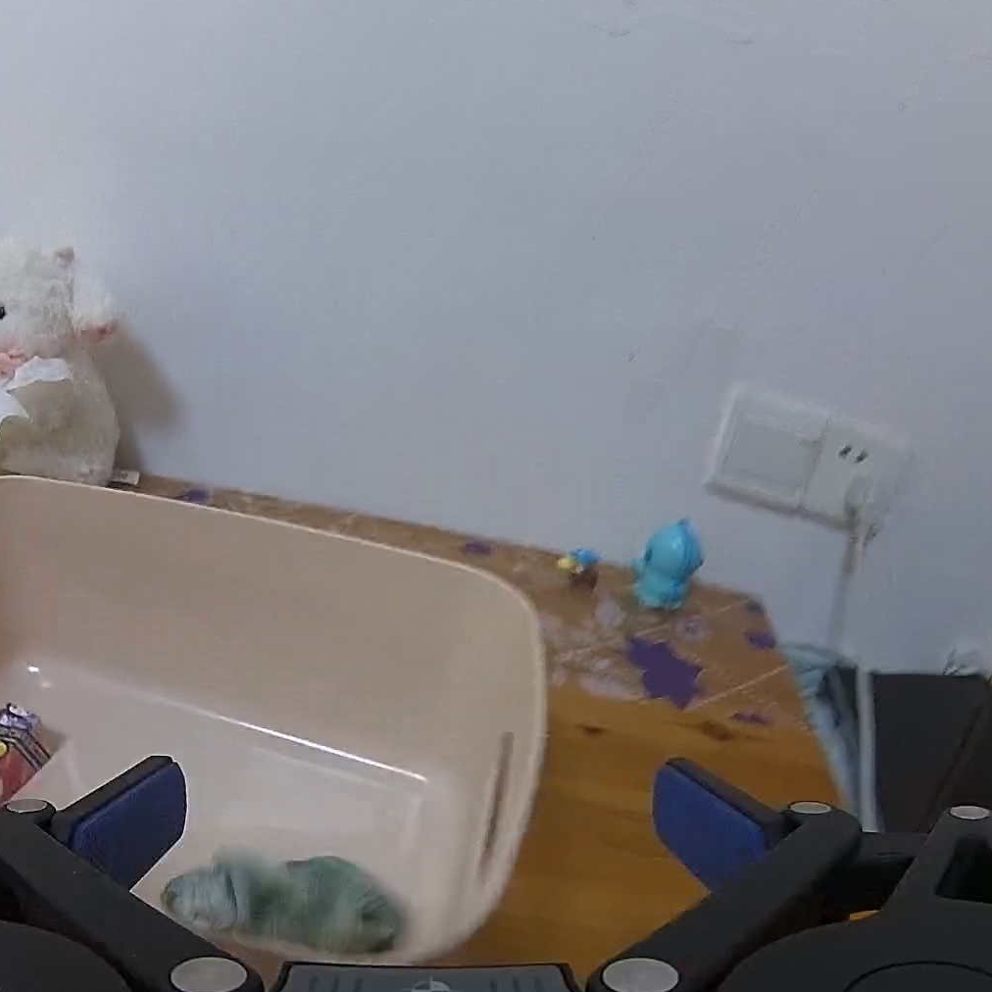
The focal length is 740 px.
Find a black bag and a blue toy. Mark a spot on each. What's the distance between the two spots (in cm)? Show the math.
Black bag: pixel (965, 770), depth: about 47.2 cm
Blue toy: pixel (666, 565), depth: about 54.4 cm
Difference across the image: about 30.8 cm
Depth difference = 54.4 - 47.2 = 7.2 cm
Total distance = sqrt(difference across the image^2 + depth difference^2) = sqrt(30.8^2 + 7.2^2) = 31.6 cm
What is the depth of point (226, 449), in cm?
62.6
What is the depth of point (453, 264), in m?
0.526
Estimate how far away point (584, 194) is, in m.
0.483
